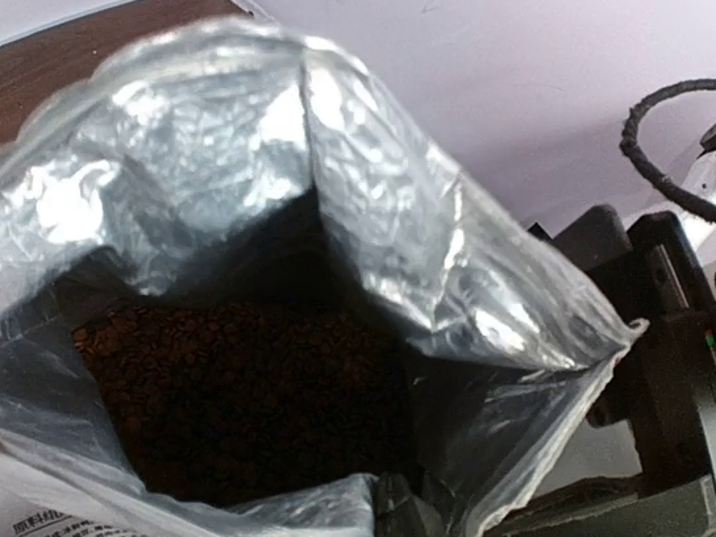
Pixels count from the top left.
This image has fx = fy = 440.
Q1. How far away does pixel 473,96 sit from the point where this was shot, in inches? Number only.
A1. 22.6

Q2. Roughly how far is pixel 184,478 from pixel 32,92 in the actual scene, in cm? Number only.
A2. 48.0

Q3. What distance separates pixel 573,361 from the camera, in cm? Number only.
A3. 10.9

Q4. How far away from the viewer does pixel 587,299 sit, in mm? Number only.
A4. 102

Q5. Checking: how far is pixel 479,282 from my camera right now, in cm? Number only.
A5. 12.0

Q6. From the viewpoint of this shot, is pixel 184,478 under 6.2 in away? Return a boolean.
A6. False

